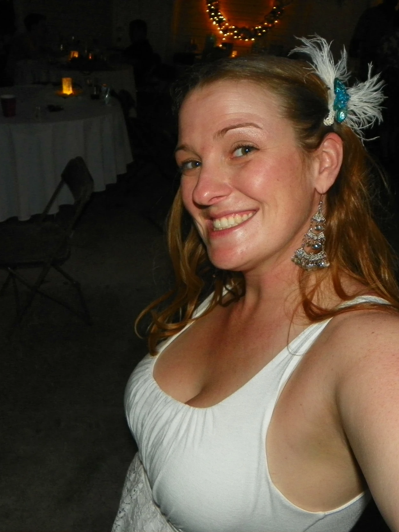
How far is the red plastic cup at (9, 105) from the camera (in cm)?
442.6
